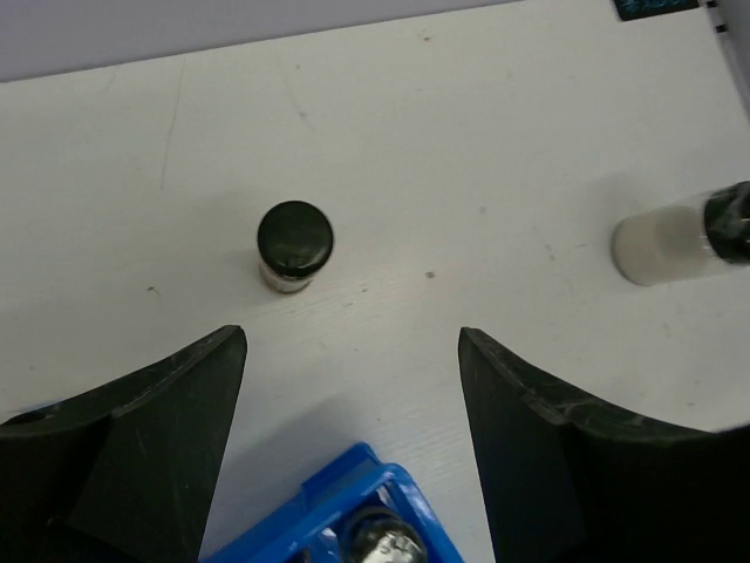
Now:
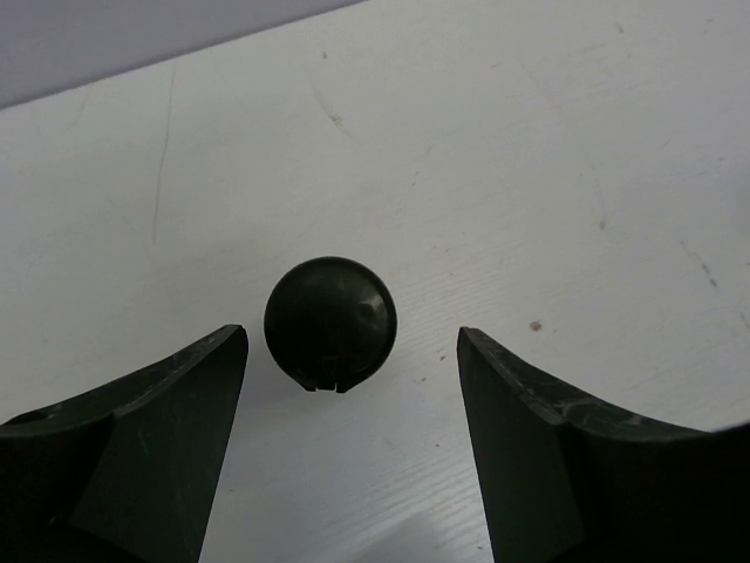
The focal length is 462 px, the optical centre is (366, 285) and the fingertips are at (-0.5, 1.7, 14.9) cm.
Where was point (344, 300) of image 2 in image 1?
[303, 227]
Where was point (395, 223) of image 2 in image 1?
[339, 193]
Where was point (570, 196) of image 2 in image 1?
[462, 188]
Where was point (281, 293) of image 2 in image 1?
[267, 218]
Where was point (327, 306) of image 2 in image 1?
[293, 229]
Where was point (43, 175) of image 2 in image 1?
[77, 129]
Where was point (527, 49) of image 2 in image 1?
[443, 81]
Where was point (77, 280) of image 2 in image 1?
[100, 211]
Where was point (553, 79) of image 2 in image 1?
[459, 104]
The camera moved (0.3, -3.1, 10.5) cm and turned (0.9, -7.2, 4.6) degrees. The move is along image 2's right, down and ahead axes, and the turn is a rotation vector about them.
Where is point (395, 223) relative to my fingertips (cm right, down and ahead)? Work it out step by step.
In image 1: (339, 193)
Lens distortion: small
Corrected for the turn = (339, 193) rotated by (-0.9, 7.2, -4.6) degrees = (390, 201)
Disparity in y = 201 − 223 = -22 px
Pixels from centre = 201 − 285 = -84 px
Depth = (focal length × move down − pixels from centre × move ahead) / disparity = (462 × (-3.1) − (-84) × 10.5) / (-22) = (-1432.2 − (-882)) / (-22) = -550.2 / (-22) = 25.0 cm
Right of the camera = (x − centre x) × depth / focal length = (395 − 366) × 25.0 / 462 = 1.6 cm
Down from the camera = (y − centre y) × depth / focal length = (223 − 285) × 25.0 / 462 = -3.4 cm
From the fingertips = (right, down, depth) − fingertips = (1.6, -3.4, 25.0) − (-0.5, 1.7, 14.9) = (2.1, -5.1, 10.1) cm
If I closed now, would that point be between the fingertips? no
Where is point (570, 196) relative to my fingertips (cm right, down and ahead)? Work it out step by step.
In image 1: (462, 188)
Lens distortion: small
Corrected for the turn = (462, 188) rotated by (-0.9, 7.2, -4.6) degrees = (516, 182)
Disparity in x = 516 − 570 = -54 px
Pixels from centre = 516 − 366 = 150 px
Depth = (focal length × move right − pixels from centre × move ahead) / disparity = (462 × 0.3 − 150 × 10.5) / (-54) = (138.6 − 1575) / (-54) = -1436.4 / (-54) = 26.6 cm
Right of the camera = (x − centre x) × depth / focal length = (570 − 366) × 26.6 / 462 = 11.7 cm
Down from the camera = (y − centre y) × depth / focal length = (196 − 285) × 26.6 / 462 = -5.1 cm
From the fingertips = (right, down, depth) − fingertips = (11.7, -5.1, 26.6) − (-0.5, 1.7, 14.9) = (12.2, -6.8, 11.7) cm
If I closed now, would that point be between the fingertips? no
